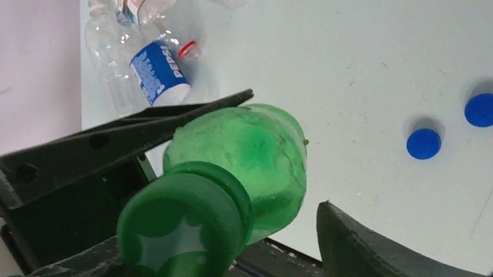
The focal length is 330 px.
[request] If a gradient fades the image to black at its bottom edge, which of the green bottle at (225, 198) or the blue cap at (486, 107) would be dimmed more?
[reply] the green bottle
[request] In a horizontally mirrored copy of this shot, the green bottle at (225, 198) sits on which side of the blue cap at (486, 107), left or right?
[reply] right
[request] In a vertically flipped version of this photo, is the blue cap at (486, 107) on the right or left?
[reply] right
[request] Were the two exactly the same model, which would appear bigger in this gripper's view, the green cap at (184, 224) or the blue cap at (486, 107)?
[reply] the green cap
[request] Switching sharp focus from the blue cap at (486, 107) to the green bottle at (225, 198), should the focus distance move farther or nearer?
[reply] nearer
